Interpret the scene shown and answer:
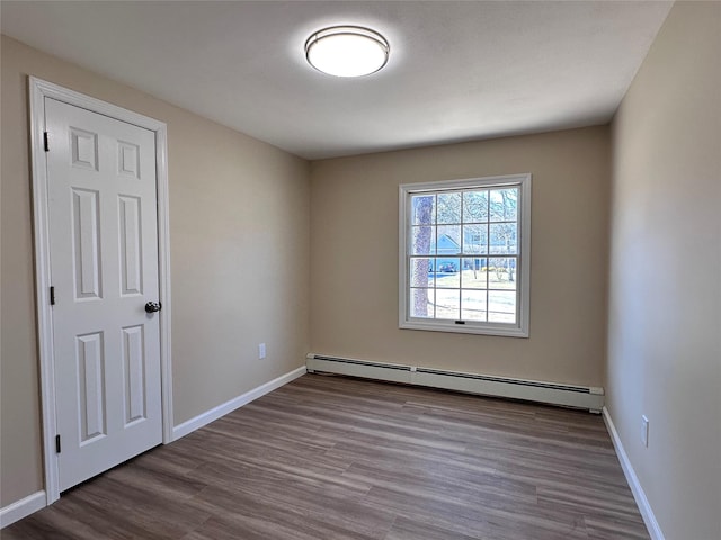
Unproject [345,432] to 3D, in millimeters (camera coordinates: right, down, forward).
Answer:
(-116, 1240, 2869)

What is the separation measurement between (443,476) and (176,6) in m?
2.80

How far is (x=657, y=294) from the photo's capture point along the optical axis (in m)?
1.81

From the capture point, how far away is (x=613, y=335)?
110 inches

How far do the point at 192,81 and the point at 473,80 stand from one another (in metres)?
1.73

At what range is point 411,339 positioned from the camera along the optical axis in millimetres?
3898

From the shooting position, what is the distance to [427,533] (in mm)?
1817

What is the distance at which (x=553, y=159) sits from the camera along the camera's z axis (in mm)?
3301

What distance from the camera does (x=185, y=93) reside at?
2.50 meters

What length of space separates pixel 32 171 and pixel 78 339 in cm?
93

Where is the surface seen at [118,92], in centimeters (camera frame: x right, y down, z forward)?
(-150, -110, 234)

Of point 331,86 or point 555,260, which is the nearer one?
point 331,86

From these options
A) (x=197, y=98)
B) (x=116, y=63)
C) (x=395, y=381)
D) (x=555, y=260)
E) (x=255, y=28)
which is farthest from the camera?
(x=395, y=381)

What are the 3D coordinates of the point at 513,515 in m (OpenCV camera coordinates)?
(0.79, 1.27, 1.94)

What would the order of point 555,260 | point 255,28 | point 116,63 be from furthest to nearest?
point 555,260, point 116,63, point 255,28

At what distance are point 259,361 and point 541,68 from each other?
320cm

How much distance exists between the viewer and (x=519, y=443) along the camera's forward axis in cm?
267

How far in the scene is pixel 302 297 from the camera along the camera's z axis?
4250mm

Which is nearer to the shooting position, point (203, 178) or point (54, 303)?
point (54, 303)

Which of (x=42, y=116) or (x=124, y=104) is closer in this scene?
(x=42, y=116)

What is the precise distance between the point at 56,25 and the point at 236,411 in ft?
9.27

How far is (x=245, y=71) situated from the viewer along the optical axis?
7.20 ft

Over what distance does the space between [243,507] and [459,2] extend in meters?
2.65
